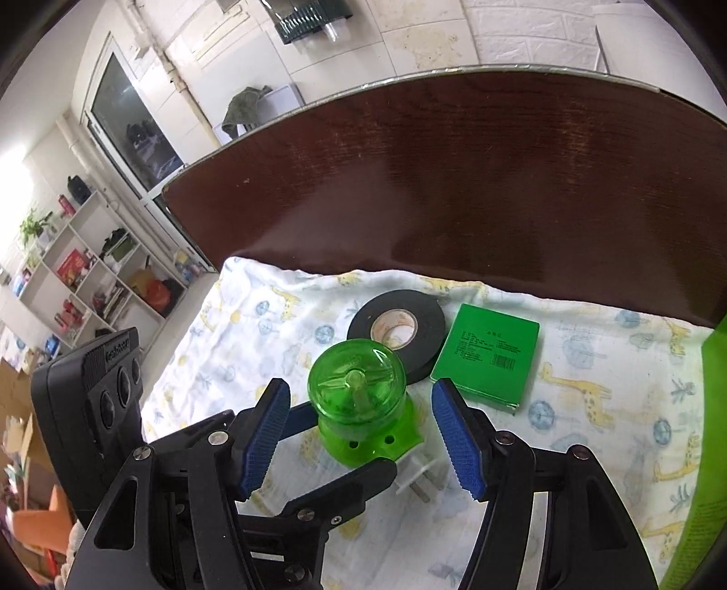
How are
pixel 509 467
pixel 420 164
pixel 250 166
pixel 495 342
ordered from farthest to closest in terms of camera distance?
pixel 250 166
pixel 495 342
pixel 420 164
pixel 509 467

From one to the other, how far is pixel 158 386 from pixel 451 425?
37.2 centimetres

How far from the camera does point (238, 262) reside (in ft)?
1.046

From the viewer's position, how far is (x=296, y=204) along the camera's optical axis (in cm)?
20.9

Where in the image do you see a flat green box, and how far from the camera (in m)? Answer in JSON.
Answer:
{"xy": [486, 359], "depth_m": 0.159}

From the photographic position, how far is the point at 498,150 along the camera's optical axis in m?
0.110

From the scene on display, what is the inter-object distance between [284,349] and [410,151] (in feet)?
0.652

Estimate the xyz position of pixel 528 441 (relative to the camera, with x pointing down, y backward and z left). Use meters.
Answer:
(0.080, -0.135, -0.102)

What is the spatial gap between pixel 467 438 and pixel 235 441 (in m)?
0.071

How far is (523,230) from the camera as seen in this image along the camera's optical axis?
139mm

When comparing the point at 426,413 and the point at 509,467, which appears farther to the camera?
the point at 426,413

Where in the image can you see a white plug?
(420, 477)

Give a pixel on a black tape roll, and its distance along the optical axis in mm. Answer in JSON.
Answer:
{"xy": [395, 327], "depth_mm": 203}

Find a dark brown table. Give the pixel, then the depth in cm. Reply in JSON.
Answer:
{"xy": [455, 182], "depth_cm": 13.7}

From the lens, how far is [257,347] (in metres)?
0.269

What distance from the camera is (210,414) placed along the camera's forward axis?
0.237 metres

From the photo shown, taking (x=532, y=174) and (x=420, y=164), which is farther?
(x=420, y=164)

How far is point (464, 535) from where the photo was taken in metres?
0.115

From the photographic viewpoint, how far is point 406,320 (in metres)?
0.202

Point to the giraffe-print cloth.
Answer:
[591,431]

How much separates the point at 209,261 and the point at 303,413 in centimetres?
32.3

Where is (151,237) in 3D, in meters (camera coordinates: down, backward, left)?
(-0.559, -1.643, 1.602)
